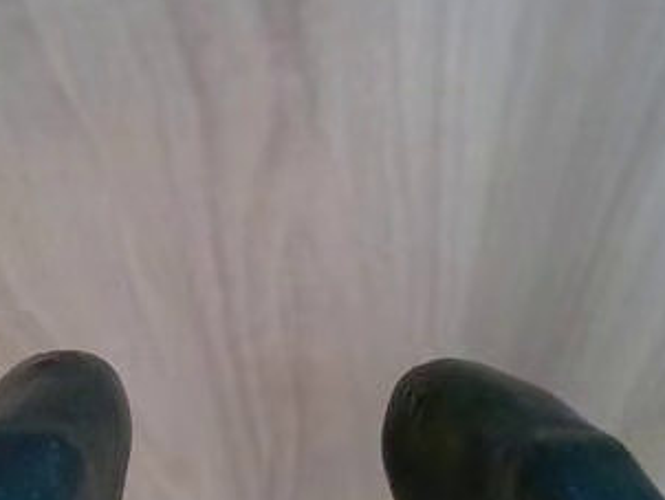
Prompt: Guess how far the point at x=395, y=150 is from the lens.
Response: 259 millimetres

Prompt: Less than 40 millimetres from the camera: is that where the point at x=75, y=375 is? Return a boolean.
Response: false

Prompt: Give the depth of the point at x=313, y=161 relative to the camera.
Response: 259 millimetres

